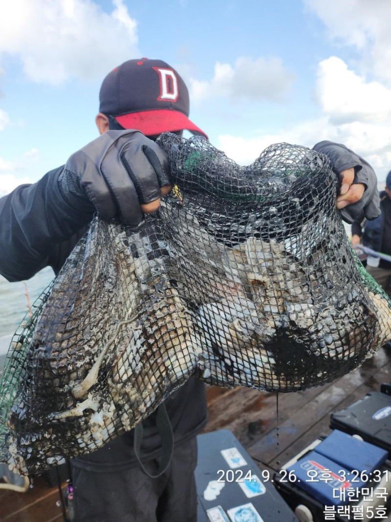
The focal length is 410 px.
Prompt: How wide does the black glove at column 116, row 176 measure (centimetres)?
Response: 11.7

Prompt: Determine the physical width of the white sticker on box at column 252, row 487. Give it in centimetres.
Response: 6.7

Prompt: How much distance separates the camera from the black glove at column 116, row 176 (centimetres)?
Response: 49.1

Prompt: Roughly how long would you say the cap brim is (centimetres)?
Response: 16.6

